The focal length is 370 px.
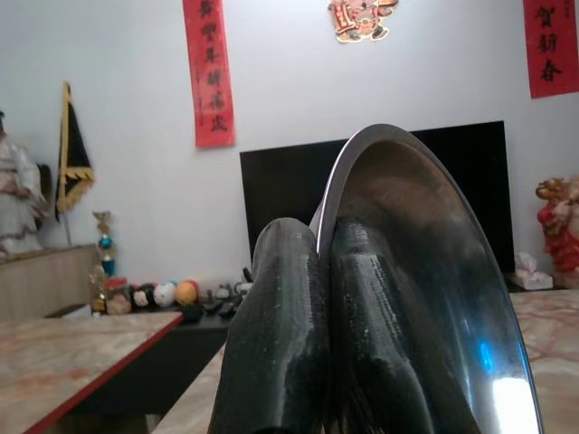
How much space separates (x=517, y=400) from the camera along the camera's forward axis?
201 millimetres

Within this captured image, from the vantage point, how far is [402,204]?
0.199m

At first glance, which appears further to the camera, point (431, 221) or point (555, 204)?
point (555, 204)

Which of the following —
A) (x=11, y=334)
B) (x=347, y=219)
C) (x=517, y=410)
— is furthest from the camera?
(x=11, y=334)

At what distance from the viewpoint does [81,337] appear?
0.911 metres

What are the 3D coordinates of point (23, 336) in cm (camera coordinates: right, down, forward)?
(-72.4, 32.1, 96.7)

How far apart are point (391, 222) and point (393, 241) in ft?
0.037

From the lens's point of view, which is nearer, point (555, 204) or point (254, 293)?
point (254, 293)

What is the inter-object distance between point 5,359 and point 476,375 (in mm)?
1008

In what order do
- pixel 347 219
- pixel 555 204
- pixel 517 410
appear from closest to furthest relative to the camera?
pixel 347 219, pixel 517 410, pixel 555 204

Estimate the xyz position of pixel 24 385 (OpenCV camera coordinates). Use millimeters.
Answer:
(-509, 319, 686)

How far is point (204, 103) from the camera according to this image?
1.714 m

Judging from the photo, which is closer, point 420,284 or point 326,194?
point 326,194

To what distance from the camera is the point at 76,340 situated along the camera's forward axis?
89.4cm

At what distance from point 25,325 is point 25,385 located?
46.5 cm

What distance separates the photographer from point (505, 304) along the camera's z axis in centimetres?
22.2

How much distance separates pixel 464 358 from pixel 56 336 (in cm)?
104.3

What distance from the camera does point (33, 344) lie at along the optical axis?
89.8 centimetres

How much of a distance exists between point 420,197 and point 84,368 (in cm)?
79.1

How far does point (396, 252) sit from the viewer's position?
0.202m

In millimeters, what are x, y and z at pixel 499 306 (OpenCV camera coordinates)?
(126, 55, 222)

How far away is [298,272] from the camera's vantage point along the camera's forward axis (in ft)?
0.227

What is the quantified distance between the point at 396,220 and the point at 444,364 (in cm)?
14.4
